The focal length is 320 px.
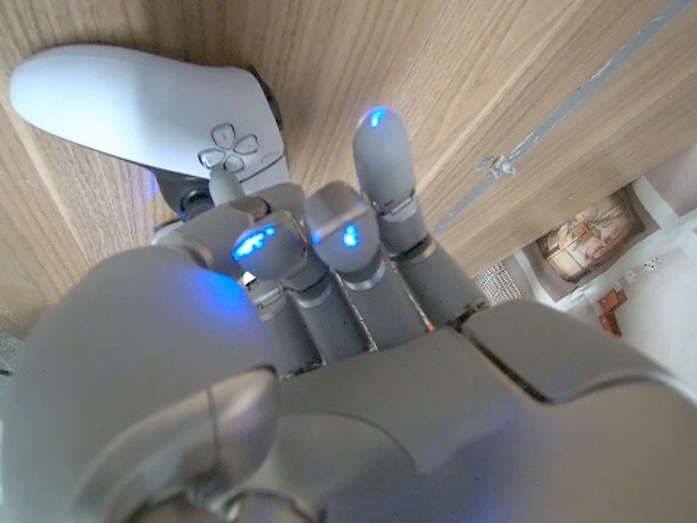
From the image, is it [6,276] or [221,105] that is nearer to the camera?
[221,105]

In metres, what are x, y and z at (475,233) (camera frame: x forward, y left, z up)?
(0.468, -0.172, 0.035)

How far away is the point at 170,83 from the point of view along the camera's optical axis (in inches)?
4.95

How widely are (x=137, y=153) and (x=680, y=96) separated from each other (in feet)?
1.43

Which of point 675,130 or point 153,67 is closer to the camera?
point 153,67

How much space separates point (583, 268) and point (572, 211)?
0.09 m

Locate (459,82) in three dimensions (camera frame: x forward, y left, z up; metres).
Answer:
(0.219, -0.070, 0.105)

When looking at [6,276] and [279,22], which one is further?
[6,276]

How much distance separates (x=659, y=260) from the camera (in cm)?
45.4

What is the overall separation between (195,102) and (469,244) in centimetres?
44.6

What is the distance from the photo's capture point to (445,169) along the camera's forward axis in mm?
303

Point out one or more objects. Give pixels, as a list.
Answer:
- joystick [192,195]

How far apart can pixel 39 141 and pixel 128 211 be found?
67 mm

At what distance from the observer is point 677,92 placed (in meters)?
0.32

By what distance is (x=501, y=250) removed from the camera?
1.861ft

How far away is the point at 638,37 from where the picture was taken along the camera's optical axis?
0.784 feet

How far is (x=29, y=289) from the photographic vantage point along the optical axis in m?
0.26

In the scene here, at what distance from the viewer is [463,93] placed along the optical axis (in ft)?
0.75
